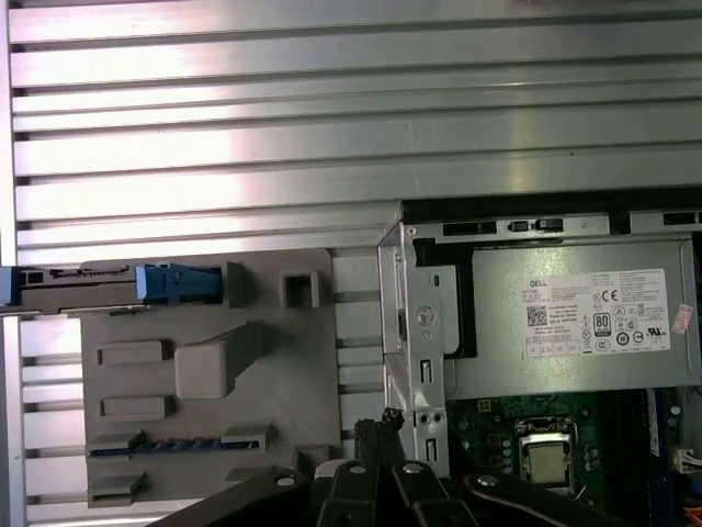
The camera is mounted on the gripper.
| camera range to point <191, 333> (cm) | 37 |
| estimated depth of point <454, 320> (cm) | 21 |
| point <177, 307> distance to camera (cm) | 37 |
| point <52, 339> observed depth (cm) | 38 |
